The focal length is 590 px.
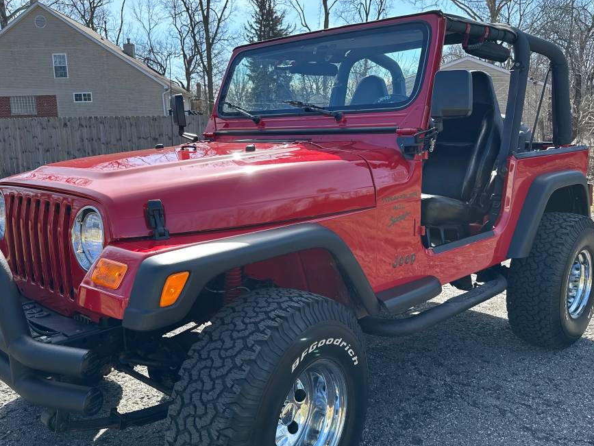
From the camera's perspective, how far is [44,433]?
2985 mm

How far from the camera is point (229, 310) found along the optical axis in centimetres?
221

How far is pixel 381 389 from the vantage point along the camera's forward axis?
350 centimetres

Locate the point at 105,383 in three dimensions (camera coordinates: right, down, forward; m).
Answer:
(-1.17, 0.98, 3.50)

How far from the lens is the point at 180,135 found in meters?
4.07

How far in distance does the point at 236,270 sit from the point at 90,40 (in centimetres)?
2936

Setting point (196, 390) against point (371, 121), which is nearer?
point (196, 390)

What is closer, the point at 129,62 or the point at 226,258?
the point at 226,258

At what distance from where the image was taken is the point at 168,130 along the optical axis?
51.1 feet

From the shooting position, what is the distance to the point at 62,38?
93.7 feet

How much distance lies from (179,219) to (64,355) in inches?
24.4

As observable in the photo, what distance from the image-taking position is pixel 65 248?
2262 millimetres

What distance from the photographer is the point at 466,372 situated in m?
3.75

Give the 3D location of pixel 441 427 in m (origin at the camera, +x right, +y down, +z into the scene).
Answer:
(0.76, 1.07, 3.05)

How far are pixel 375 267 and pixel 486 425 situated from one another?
3.54 ft

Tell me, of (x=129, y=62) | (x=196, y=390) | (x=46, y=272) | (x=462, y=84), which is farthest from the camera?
(x=129, y=62)

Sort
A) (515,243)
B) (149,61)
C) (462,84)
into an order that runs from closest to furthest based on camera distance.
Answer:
(462,84) → (515,243) → (149,61)

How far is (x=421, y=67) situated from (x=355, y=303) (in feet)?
4.39

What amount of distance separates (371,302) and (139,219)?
3.77ft

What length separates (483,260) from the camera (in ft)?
11.8

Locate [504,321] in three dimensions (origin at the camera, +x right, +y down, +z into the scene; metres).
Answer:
(1.67, 0.79, 4.73)

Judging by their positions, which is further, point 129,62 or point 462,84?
point 129,62

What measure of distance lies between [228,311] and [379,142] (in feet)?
4.51
